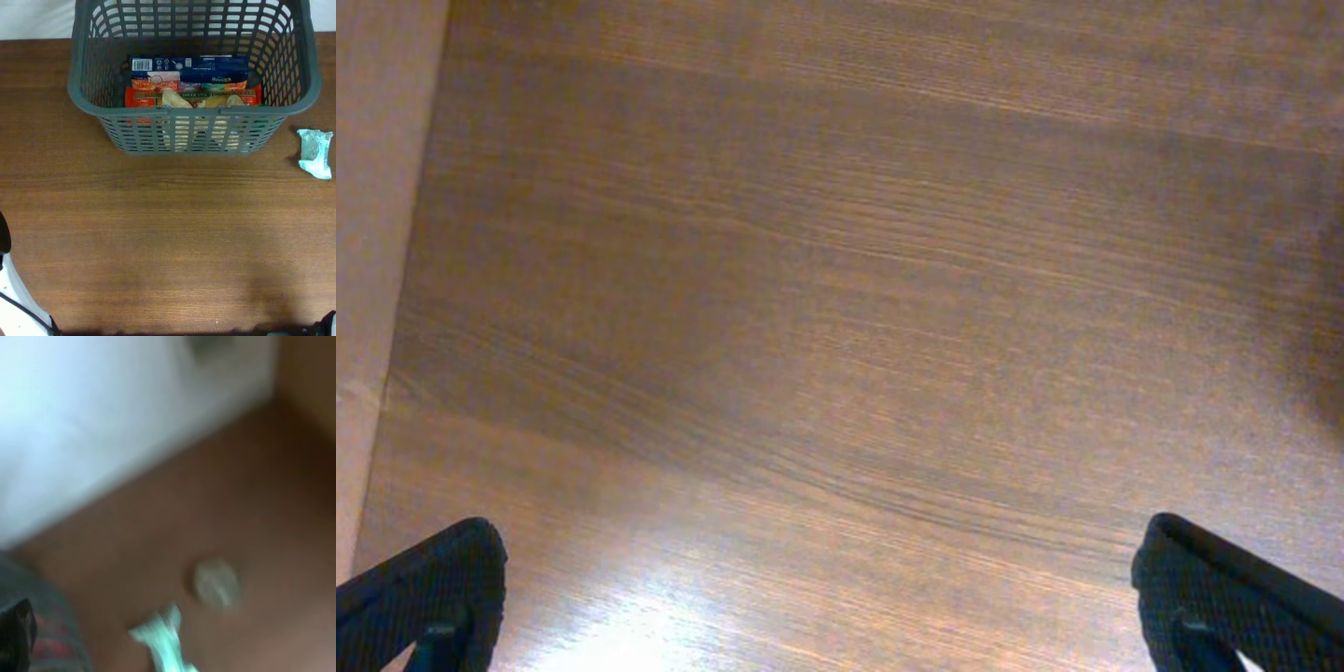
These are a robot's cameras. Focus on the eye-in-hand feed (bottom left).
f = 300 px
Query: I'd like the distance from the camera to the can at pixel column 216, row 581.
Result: 20 in
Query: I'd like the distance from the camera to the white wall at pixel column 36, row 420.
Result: 18 in
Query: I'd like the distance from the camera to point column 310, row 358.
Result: 22 in
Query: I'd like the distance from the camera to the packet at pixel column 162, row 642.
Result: 18 in
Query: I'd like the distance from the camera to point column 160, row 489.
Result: 25 in
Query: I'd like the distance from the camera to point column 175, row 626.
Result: 20 in
